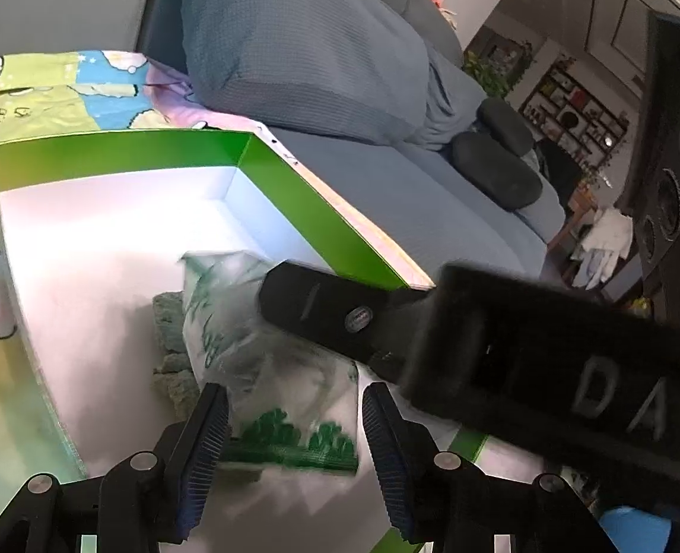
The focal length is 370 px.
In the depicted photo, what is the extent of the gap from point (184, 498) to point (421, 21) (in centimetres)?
128.5

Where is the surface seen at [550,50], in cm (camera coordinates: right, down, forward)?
(278.2, -287.9, 345.0)

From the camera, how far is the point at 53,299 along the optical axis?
0.161 m

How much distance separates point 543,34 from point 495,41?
2.324ft

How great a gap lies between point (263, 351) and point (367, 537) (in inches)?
5.72

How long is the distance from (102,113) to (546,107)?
196.21 inches

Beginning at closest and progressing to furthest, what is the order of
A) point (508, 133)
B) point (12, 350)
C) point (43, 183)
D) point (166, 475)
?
point (166, 475)
point (12, 350)
point (43, 183)
point (508, 133)

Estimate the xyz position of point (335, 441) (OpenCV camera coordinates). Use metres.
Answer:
(-0.001, 0.057, 0.118)

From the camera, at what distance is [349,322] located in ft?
0.264

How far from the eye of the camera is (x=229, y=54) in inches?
15.79

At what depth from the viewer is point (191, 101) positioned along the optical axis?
497 millimetres

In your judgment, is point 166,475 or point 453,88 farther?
point 453,88

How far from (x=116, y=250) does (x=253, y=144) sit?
13.7 centimetres

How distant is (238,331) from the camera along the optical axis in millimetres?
107

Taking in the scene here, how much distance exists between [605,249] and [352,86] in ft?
11.047

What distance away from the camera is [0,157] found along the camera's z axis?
127mm

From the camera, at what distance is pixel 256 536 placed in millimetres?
139

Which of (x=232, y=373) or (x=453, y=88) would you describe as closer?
(x=232, y=373)

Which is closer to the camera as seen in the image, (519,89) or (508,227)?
(508,227)

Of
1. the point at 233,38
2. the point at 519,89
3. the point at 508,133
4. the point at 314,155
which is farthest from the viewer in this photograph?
the point at 519,89

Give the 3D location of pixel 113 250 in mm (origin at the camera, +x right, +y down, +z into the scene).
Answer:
(-148, -19, 208)

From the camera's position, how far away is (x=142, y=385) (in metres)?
0.163

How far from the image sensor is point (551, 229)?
130.9 centimetres
